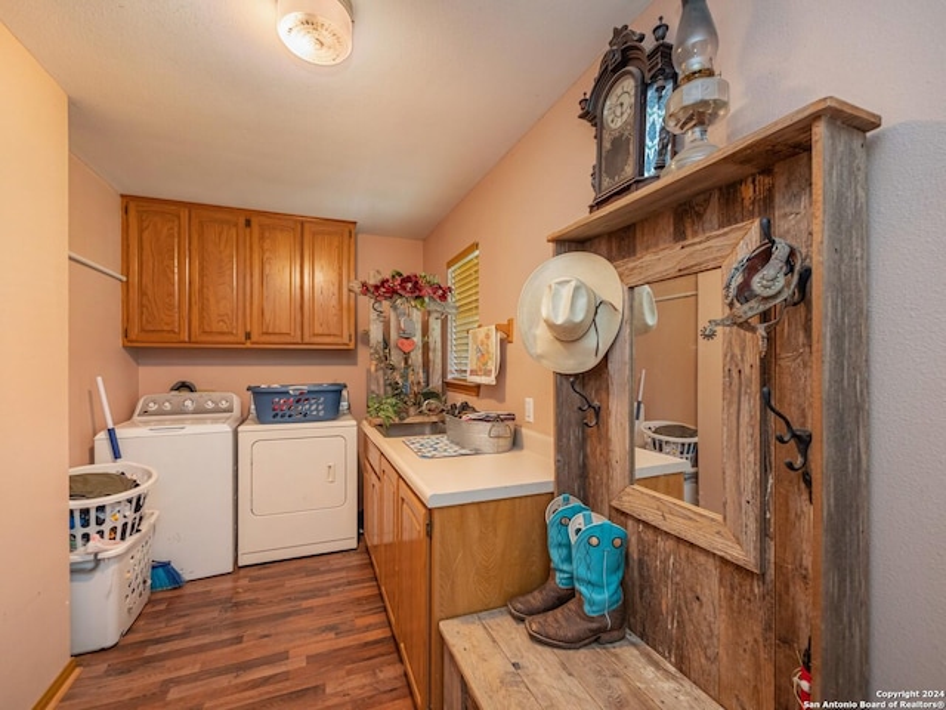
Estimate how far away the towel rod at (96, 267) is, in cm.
238.7
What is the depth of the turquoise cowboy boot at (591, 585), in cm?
114.7
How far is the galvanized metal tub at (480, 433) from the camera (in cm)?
191.0
